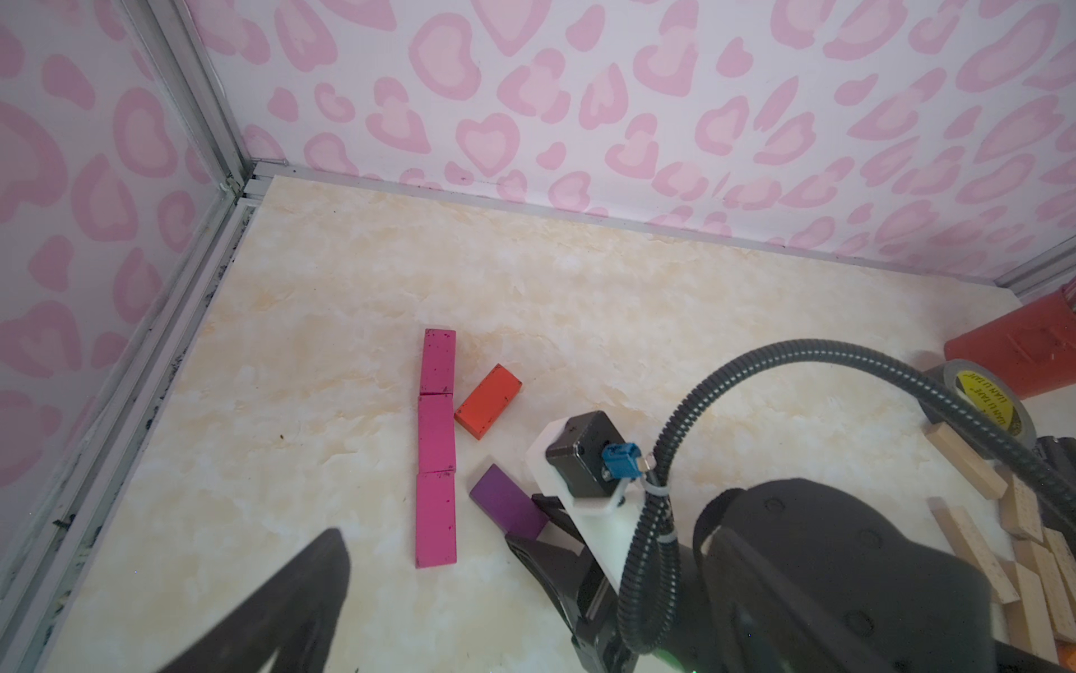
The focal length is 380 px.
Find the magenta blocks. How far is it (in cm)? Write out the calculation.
Location: (436, 431)
Endpoints: (435, 395), (437, 471)
Apparent size = √((437 − 435)² + (471 − 395)²) = 76 px
Real size ≈ 5.9 cm
Distance = focal length × real size / apparent size = 380 × 5.9 / 76 = 29.5 cm
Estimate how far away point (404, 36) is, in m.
0.361
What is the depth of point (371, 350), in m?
0.346
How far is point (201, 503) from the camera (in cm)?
26.4
